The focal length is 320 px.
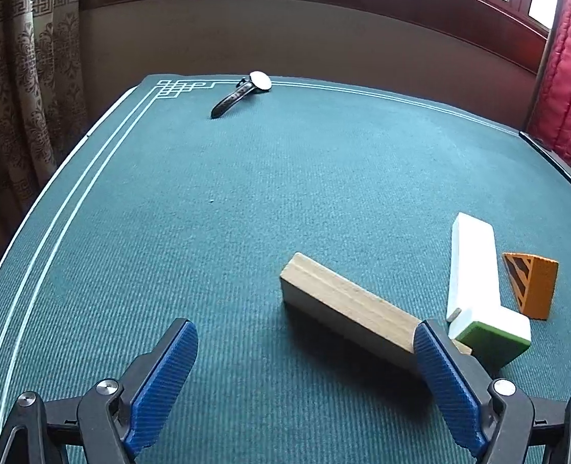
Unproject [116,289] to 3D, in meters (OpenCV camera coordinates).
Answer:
(-0.091, 0.030, 0.150)

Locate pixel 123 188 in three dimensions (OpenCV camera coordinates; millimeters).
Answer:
(-121, -32, 211)

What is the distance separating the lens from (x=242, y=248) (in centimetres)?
18.1

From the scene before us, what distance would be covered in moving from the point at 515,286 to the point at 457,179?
0.435 ft

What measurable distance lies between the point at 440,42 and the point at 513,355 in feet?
2.12

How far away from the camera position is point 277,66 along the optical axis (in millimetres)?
558

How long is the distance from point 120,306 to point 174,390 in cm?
7.1

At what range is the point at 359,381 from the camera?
0.13m

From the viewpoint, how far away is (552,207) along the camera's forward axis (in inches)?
10.84

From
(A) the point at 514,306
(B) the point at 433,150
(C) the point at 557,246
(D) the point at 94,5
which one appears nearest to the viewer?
(A) the point at 514,306

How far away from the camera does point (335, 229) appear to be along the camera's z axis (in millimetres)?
200

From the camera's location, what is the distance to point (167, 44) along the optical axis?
50.9cm

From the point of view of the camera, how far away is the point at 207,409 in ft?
0.37

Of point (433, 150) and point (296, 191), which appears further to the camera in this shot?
point (433, 150)

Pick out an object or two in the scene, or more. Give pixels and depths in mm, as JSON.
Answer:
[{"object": "green-and-white block", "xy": [495, 334], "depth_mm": 120}, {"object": "orange wedge", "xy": [533, 283], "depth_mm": 159}, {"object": "wristwatch", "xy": [245, 88], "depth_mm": 325}, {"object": "long wooden block", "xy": [349, 303], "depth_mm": 130}, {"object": "long white block", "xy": [474, 262], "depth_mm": 169}, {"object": "green felt table", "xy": [252, 196], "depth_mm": 216}]

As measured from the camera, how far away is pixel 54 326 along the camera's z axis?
0.13 m

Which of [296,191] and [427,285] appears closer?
[427,285]

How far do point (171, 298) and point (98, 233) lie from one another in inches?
2.94
